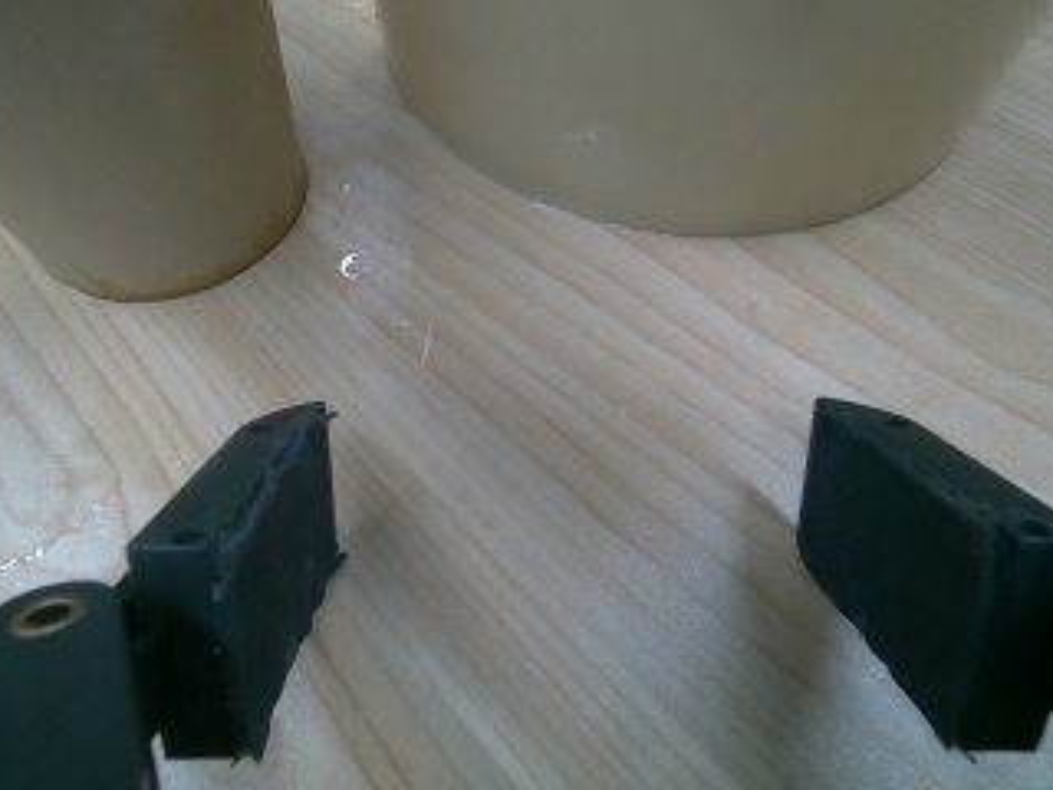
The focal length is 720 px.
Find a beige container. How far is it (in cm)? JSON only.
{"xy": [682, 116], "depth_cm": 11.4}
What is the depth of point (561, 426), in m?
0.115
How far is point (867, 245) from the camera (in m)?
0.134
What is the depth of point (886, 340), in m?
0.123
